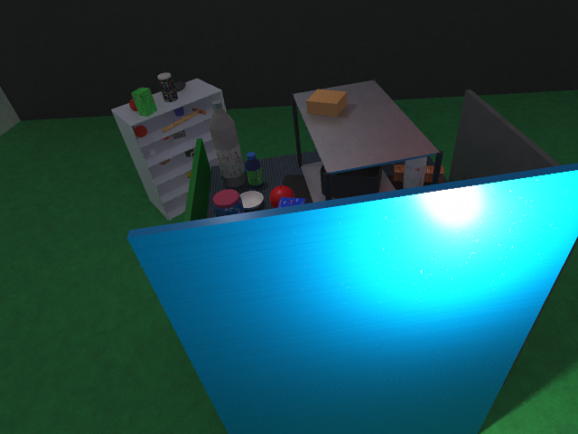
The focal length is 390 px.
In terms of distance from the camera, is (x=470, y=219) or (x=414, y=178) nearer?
(x=470, y=219)

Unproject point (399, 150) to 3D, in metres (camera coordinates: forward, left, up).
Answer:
(0.972, -0.276, 0.166)

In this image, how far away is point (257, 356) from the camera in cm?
94.7

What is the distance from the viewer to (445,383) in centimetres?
114.1

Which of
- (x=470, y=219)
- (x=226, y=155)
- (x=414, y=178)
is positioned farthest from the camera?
(x=226, y=155)

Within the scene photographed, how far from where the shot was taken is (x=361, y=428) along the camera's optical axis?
128.3 cm

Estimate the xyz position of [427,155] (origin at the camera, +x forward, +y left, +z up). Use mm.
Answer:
(946, -337, 150)

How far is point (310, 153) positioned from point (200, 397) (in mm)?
1129

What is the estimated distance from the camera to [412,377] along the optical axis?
1.095 meters

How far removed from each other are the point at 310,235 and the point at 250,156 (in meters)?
0.697

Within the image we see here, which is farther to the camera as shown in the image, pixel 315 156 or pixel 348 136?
pixel 315 156

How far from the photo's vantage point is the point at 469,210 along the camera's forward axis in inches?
27.93

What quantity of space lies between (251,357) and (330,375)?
237 millimetres

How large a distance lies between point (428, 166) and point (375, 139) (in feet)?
1.316

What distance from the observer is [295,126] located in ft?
4.511

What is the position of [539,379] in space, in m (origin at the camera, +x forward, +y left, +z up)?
(1.569, -1.009, -0.652)

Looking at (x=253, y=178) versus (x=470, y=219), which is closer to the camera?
(x=470, y=219)

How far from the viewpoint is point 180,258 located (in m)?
0.712

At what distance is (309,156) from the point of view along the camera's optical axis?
1.541 metres

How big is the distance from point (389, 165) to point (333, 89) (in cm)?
35.1

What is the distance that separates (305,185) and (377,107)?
37.7 cm

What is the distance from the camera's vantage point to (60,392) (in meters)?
1.749

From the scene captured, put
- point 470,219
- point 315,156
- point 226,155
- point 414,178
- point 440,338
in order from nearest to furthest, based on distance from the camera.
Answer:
point 470,219
point 440,338
point 414,178
point 226,155
point 315,156
